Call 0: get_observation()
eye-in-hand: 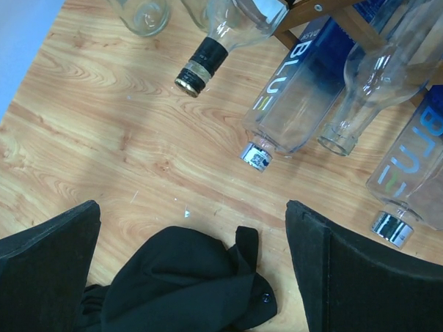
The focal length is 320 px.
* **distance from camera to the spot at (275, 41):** 47.1 cm.
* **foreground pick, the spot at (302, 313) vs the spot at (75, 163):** The spot at (302, 313).
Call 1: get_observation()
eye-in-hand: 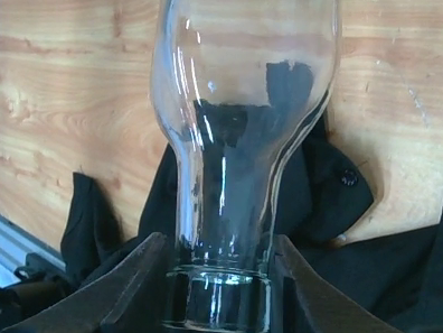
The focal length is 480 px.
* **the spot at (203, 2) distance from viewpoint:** 12.0 cm.
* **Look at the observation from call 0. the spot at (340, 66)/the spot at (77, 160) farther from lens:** The spot at (77, 160).
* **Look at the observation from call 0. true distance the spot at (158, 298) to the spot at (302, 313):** 16.8 cm.
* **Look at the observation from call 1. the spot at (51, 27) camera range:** 61.4 cm.
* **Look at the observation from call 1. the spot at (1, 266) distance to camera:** 74.4 cm.
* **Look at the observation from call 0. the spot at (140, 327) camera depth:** 35.9 cm.
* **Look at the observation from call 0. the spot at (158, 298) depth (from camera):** 37.1 cm.
